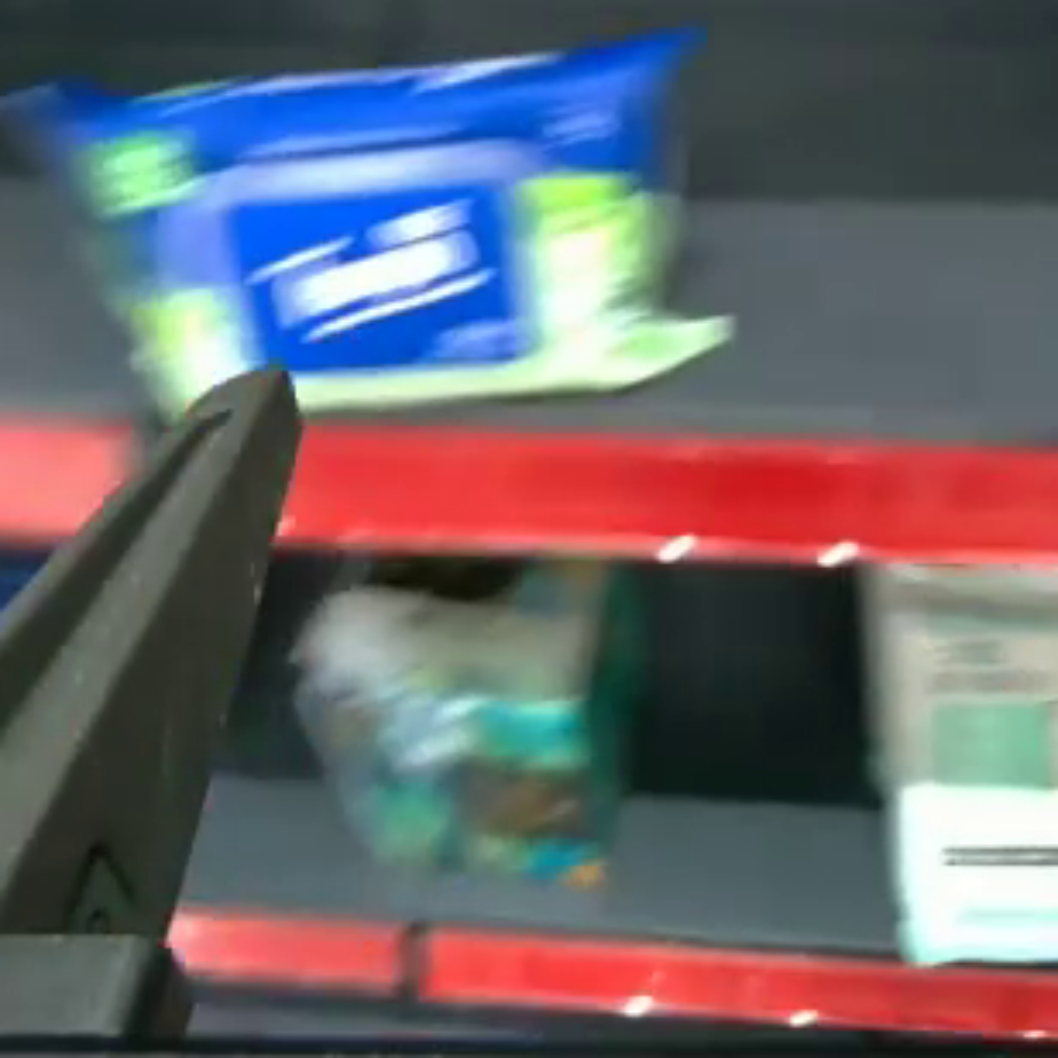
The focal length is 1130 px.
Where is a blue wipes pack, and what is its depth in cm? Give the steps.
Location: (379, 214)
Edge pixels: (352, 73), (379, 402)
Size in pixels = √((379 − 352)² + (402 − 73)²) = 330 px
Physical size ≈ 10.6 cm
Depth = focal length × physical size ÷ size in pixels = 1130 × 10.6 ÷ 330 = 36.3 cm
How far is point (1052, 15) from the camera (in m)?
0.567
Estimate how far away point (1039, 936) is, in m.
0.600
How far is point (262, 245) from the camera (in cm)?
37.1
